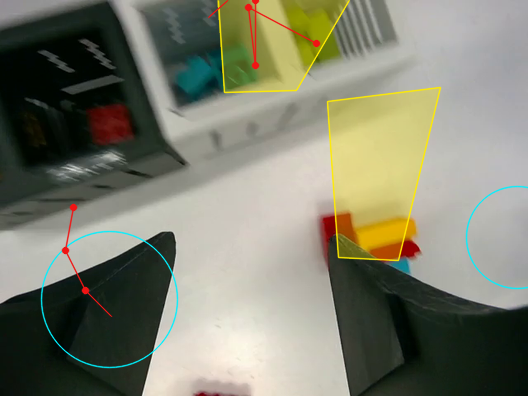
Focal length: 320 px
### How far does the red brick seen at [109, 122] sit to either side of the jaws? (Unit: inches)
5.2 inches to the left

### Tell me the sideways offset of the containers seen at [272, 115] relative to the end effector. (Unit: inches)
0.5 inches to the right

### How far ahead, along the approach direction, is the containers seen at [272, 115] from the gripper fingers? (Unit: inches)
4.7 inches

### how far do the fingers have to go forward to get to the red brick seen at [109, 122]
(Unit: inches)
6.2 inches

